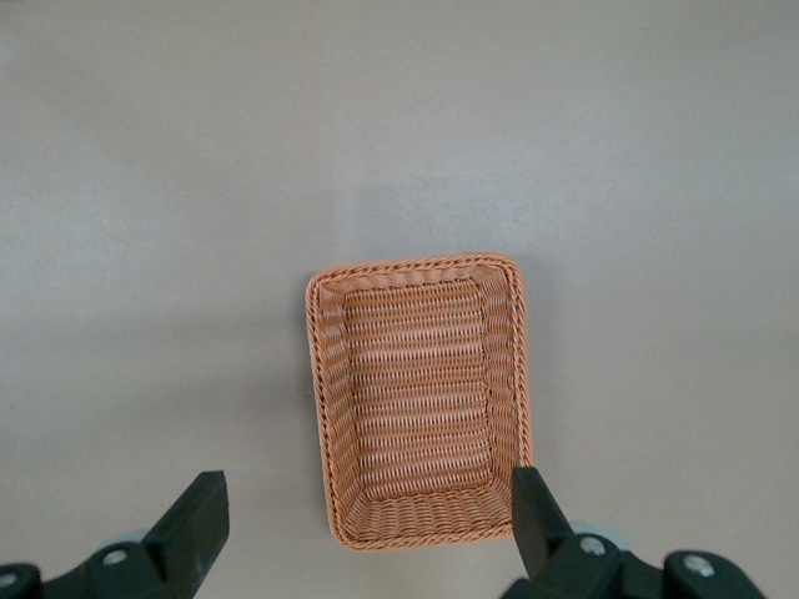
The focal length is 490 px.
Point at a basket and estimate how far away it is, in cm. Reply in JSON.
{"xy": [417, 340], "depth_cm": 59.7}
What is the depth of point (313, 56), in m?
0.566
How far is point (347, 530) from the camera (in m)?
0.570
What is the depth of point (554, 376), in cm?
61.2
